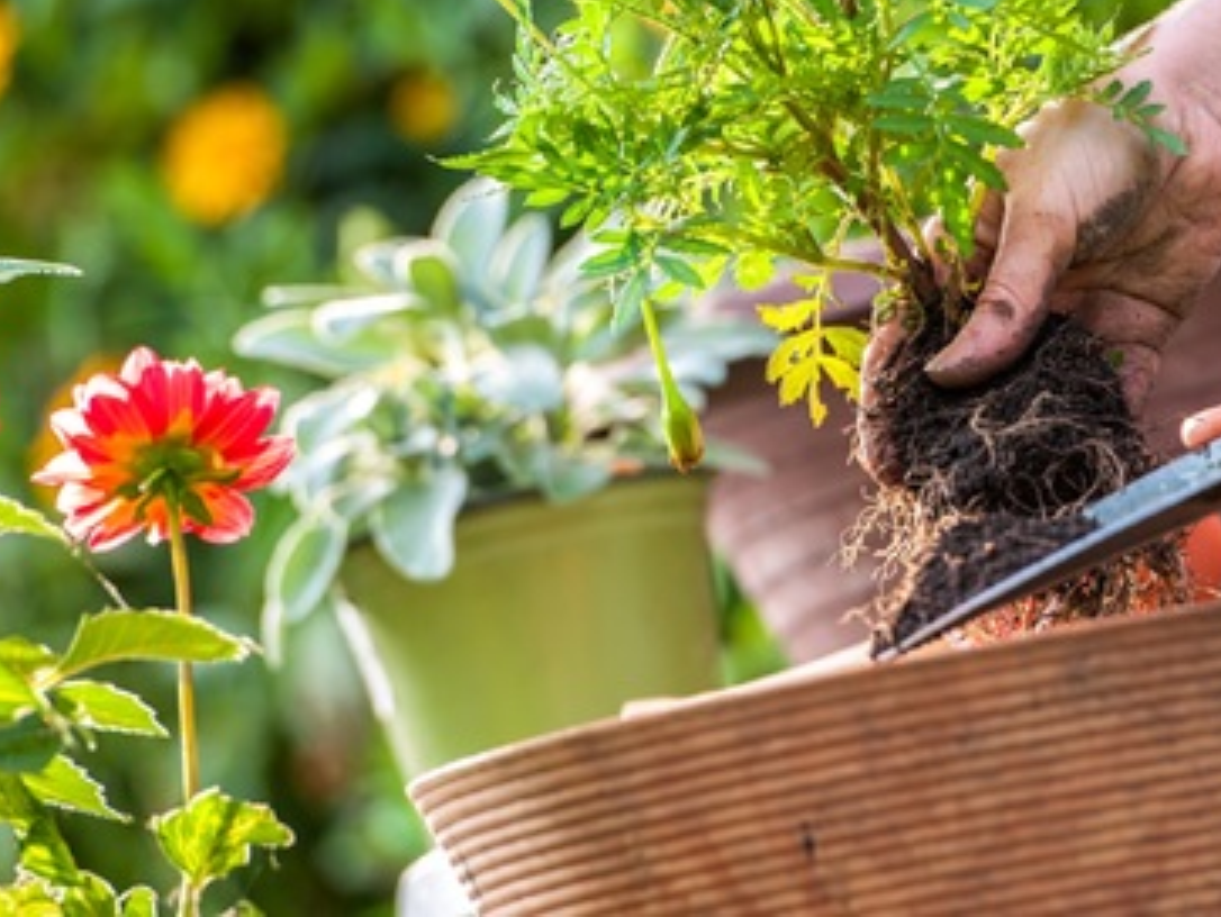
Q1. how far away is point (180, 402) from the camera in this shot
A1. approx. 135 cm

Q2. Measure the straight-line distance from the succulent plant seen at (463, 389) to the potted plant seen at (494, 480).
A2. approx. 5 cm

Q3. Which is the closer of the two, point (962, 112) or the green plant pot seen at (537, 622)?
A3. point (962, 112)

